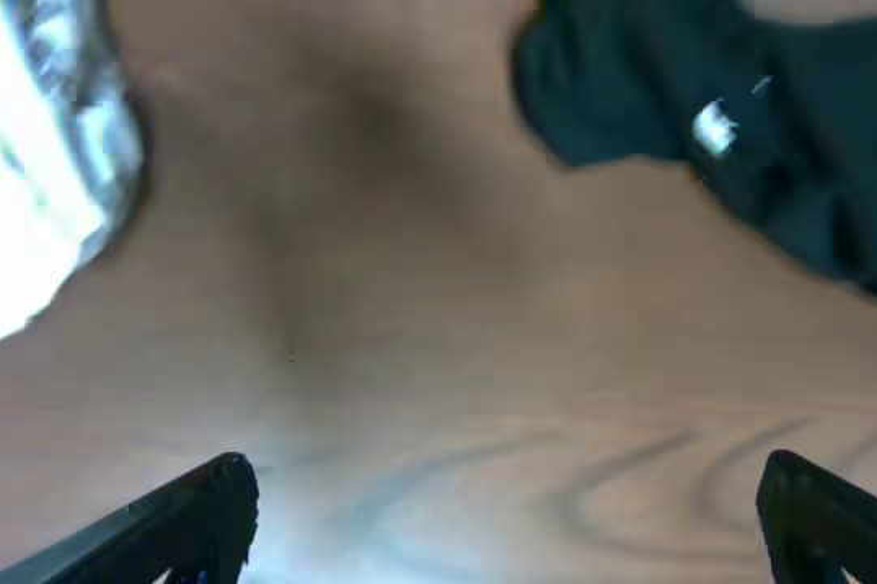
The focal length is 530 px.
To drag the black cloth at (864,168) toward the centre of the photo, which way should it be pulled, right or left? Left.
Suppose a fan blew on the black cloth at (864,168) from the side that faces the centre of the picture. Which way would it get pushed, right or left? Right.
